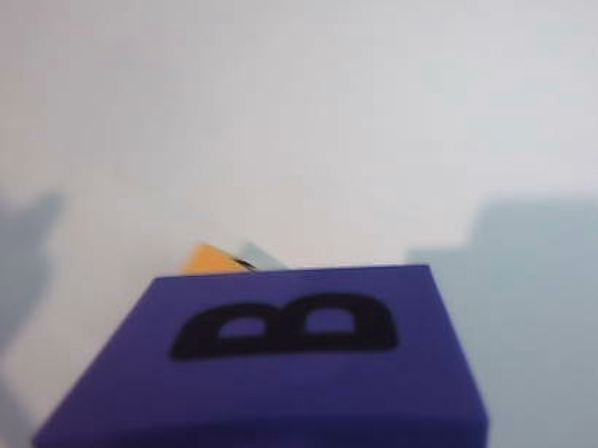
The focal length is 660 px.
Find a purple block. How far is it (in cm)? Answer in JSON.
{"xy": [296, 410], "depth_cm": 8.1}
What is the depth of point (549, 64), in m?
0.32
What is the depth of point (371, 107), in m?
0.34
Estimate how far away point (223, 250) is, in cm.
34.5
